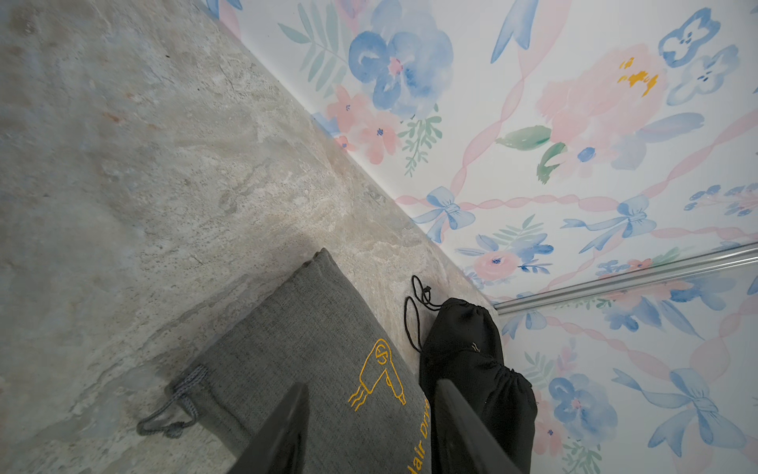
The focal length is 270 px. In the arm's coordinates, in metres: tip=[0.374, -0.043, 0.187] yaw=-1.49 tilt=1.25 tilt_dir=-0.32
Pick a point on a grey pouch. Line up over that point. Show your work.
Grey pouch: at (312, 352)
Spot straight below the gripper: (202, 411)
Error right in the picture ≈ 0.070 m
Error up in the picture ≈ 0.045 m
Picture right, in the arm's axes = (cos(yaw), sin(yaw)) = (cos(-1.49), sin(-1.49)) = (0.081, -0.997)
Picture up, in the arm's axes = (-sin(yaw), cos(yaw)) = (0.997, 0.081)
Move = error right × picture right + error up × picture up = 0.070 × (0.081, -0.997) + 0.045 × (0.997, 0.081) = (0.051, -0.066) m
Goal = tip + move = (0.374, -0.043) + (0.051, -0.066) = (0.425, -0.109) m
Length of the move = √(0.051² + (-0.066)²) = 0.083 m
Lined up before moving (within 0.02 m)? 0.083 ≥ 0.02, so no
